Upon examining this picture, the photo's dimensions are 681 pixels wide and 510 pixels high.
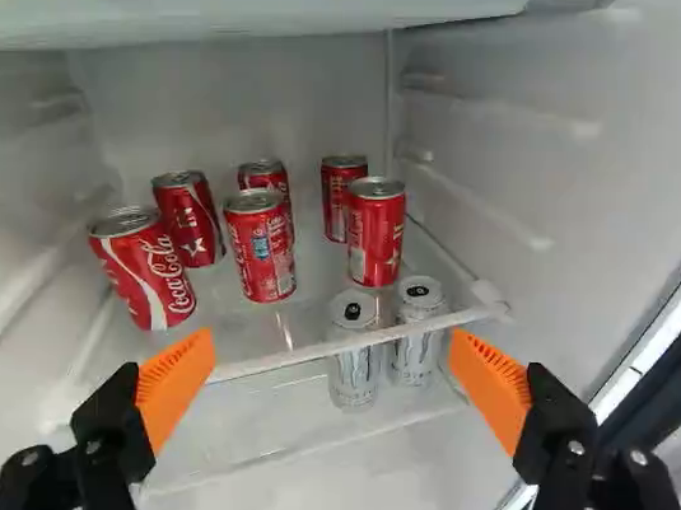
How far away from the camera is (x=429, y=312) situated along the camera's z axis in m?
0.324

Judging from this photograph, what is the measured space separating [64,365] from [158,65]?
1.057 ft

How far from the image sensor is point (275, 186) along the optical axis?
344 mm

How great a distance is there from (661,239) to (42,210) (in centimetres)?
43.7

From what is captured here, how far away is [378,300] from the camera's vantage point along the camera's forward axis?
0.331m

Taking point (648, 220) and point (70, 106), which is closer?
point (648, 220)

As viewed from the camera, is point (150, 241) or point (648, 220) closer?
point (648, 220)

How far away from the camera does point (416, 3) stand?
0.141 metres

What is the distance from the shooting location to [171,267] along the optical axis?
10.21 inches

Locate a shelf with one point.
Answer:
(297, 356)

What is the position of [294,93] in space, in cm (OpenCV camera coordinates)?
(-5.9, -20.8, 39.7)

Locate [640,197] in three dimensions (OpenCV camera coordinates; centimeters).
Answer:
(17.5, -3.3, 17.8)

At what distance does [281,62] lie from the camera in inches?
14.87

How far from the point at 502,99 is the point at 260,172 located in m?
0.242

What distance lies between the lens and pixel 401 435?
52.3 cm

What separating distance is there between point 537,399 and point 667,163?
0.154 m

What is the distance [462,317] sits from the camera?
285 millimetres

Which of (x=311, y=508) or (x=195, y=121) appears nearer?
(x=195, y=121)
